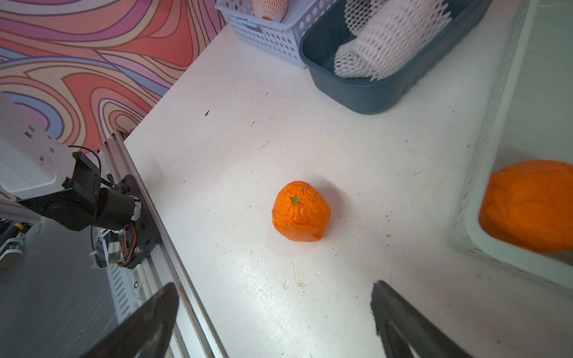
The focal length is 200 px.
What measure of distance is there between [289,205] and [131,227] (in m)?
0.321

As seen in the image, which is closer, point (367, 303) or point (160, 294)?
point (160, 294)

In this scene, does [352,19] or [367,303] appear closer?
[367,303]

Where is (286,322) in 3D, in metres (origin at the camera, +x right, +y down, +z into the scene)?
(0.012, 0.151, 0.226)

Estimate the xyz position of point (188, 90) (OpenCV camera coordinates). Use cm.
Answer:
(-21.9, -20.4, 50.1)

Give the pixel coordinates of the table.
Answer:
(247, 123)

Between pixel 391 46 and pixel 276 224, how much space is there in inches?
8.87

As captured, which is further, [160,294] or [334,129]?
[334,129]

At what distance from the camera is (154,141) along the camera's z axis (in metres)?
0.473

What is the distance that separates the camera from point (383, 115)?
278 mm

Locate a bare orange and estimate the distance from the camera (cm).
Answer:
[300,213], 20.6 cm

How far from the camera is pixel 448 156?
0.227 m

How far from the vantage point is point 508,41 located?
250 mm

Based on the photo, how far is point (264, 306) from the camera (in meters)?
0.241

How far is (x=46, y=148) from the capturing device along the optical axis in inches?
10.13

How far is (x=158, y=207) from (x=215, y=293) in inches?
7.88

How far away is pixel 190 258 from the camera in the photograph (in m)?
0.308

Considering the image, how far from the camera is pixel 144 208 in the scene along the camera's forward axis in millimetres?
382

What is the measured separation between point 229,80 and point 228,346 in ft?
1.465
